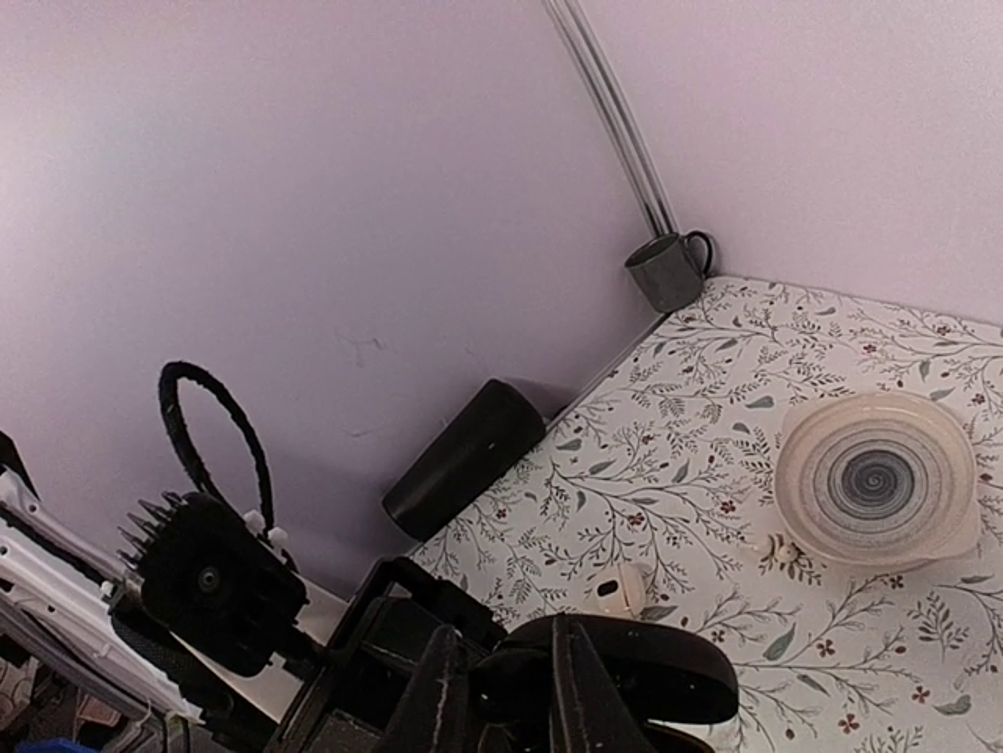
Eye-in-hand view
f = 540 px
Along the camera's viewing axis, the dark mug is 0.707 meters out.
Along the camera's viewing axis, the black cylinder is 0.623 meters out.
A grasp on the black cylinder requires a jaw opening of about 0.082 meters.
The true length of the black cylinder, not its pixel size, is 0.211 meters.
